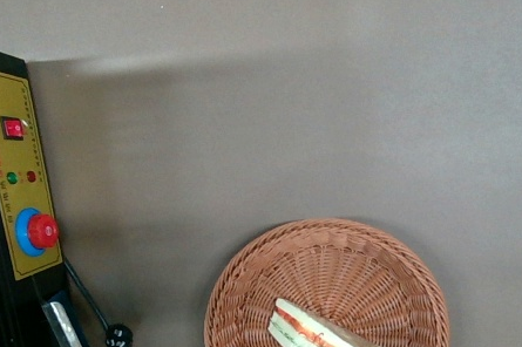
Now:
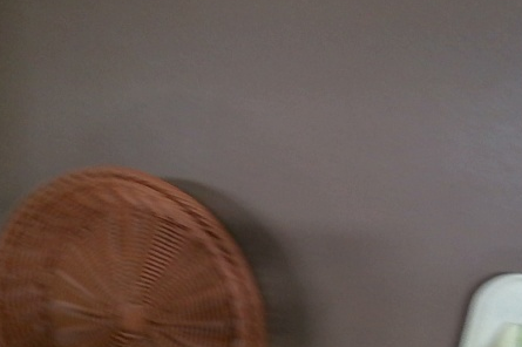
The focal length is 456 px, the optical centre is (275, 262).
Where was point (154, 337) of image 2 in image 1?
hidden
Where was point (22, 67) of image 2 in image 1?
[193, 147]
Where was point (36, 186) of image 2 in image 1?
[216, 242]
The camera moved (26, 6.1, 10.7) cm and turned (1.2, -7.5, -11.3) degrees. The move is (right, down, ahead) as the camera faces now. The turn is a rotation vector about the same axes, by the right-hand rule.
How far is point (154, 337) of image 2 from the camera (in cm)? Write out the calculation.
In image 1: hidden, so can't triangulate
Estimated depth ≈ 45.7 cm
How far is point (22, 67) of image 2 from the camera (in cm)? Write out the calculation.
In image 1: (193, 147)
Lens distortion: small
Without the rotation = (193, 147) rotated by (-1.2, 7.5, 11.3) degrees = (276, 151)
Shift in x = 276 - 22 = 254 px
Pixels from centre = 276 - 275 = 1 px
Depth = (focal length * move right - pixels from centre * move ahead) / shift = (456 * 26 - 1 * 10.7) / 254 = (11856 - 10.7) / 254 = 11845.3 / 254 = 46.6 cm
